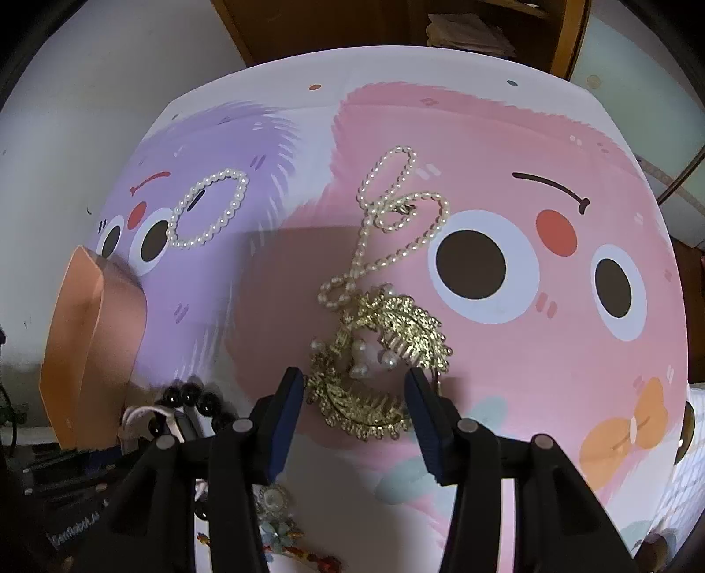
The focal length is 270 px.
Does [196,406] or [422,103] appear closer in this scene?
[196,406]

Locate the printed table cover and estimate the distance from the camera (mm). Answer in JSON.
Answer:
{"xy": [551, 353], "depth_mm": 117}

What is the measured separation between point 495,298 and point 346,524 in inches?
5.83

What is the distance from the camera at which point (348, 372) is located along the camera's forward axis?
13.2 centimetres

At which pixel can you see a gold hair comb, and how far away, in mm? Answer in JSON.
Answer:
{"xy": [388, 353], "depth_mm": 132}

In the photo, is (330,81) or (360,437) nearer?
(360,437)

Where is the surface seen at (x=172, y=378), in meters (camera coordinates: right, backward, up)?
(-0.123, -0.148, -0.051)

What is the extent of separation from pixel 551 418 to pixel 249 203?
0.769ft

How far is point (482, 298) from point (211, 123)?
315 mm

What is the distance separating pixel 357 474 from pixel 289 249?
0.433ft

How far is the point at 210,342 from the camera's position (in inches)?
5.89

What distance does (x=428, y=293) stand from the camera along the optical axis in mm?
137

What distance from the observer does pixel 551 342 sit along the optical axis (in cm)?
11.8

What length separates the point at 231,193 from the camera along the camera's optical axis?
0.179 metres

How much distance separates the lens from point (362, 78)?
199 millimetres

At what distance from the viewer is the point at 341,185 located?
163 mm

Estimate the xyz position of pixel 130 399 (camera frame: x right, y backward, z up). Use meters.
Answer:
(-0.178, -0.150, -0.077)

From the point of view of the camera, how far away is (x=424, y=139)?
16.5 centimetres

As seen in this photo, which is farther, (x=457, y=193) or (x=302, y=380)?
(x=457, y=193)
